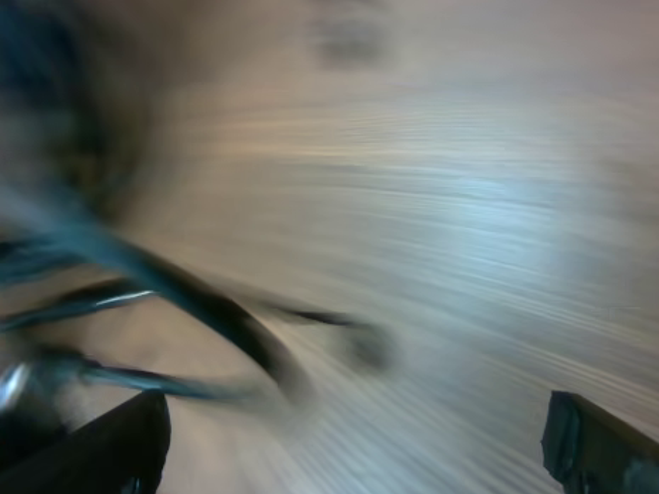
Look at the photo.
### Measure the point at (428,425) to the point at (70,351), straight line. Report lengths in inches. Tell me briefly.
About 19.2 inches, straight-line.

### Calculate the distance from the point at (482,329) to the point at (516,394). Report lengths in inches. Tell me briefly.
Around 1.3 inches.

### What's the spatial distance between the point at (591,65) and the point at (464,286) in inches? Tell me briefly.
4.8 inches

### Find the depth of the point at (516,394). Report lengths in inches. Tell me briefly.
7.9 inches.

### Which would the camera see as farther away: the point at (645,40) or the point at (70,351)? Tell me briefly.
Probably the point at (70,351).

